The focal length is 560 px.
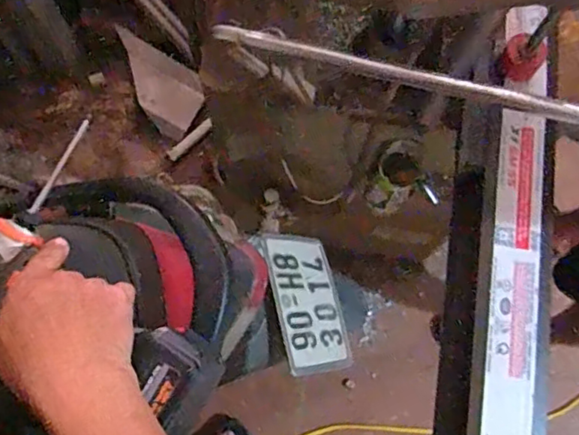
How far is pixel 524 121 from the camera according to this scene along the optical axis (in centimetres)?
56.2

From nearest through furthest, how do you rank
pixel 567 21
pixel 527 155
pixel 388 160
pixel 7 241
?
1. pixel 7 241
2. pixel 527 155
3. pixel 567 21
4. pixel 388 160

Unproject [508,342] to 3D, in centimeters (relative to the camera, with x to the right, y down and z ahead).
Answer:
(19.5, 11.1, 49.9)

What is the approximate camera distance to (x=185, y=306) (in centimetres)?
54.0

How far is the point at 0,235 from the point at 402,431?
104.0 centimetres

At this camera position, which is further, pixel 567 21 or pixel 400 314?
pixel 400 314

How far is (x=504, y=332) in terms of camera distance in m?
0.502

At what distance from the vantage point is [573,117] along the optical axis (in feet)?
1.451

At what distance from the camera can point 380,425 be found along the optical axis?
1.291 m

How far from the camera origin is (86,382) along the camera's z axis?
1.203ft

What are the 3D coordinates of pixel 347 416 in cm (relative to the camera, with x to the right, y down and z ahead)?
(13.9, 47.5, 134.2)

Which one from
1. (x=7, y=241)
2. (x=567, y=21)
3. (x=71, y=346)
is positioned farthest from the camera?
(x=567, y=21)

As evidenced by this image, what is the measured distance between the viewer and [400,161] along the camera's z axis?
2.594ft

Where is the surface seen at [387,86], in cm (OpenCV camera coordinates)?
(10.5, -14.1, 60.4)

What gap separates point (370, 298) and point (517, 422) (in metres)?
0.872

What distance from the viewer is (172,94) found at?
56.27 inches

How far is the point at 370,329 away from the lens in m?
1.347

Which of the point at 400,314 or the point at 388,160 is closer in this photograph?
the point at 388,160

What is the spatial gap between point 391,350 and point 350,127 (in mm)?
775

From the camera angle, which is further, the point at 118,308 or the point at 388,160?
the point at 388,160

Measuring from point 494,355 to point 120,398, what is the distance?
318mm

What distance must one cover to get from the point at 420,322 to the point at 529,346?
0.875m
